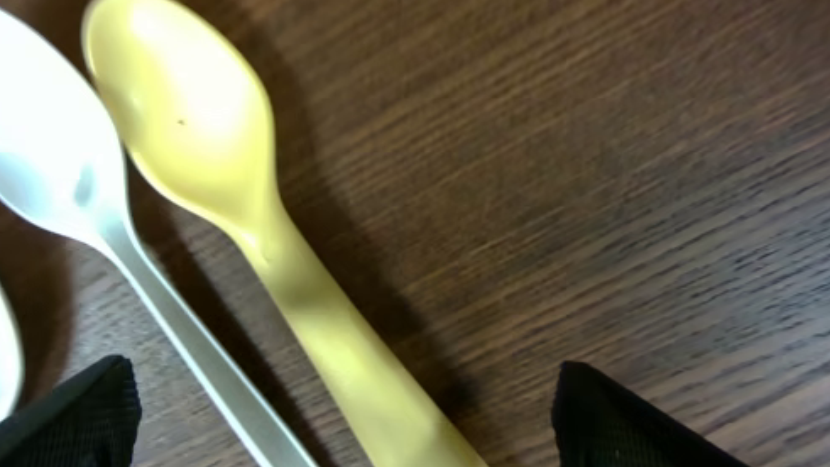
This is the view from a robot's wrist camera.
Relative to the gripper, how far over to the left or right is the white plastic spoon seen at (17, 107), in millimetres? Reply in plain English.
The off-center distance of the white plastic spoon seen at (17, 107) from the gripper centerline is 77 millimetres left.
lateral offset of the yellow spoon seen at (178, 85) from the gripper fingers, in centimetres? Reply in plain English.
Seen from the wrist camera, the yellow spoon seen at (178, 85) is offset from the fingertips by 3.7 centimetres left.
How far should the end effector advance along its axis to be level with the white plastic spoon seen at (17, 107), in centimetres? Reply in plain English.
Along the tool axis, the white plastic spoon seen at (17, 107) sits beyond the tool tip by 5.2 centimetres.
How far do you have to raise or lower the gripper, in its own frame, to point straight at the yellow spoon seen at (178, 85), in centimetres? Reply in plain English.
The up/down move of the end effector in its own frame that lines it up with the yellow spoon seen at (178, 85) is 4.0 centimetres up.
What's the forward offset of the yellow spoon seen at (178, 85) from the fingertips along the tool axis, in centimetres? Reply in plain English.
The remaining forward travel before the fingers are even with the yellow spoon seen at (178, 85) is 4.8 centimetres.
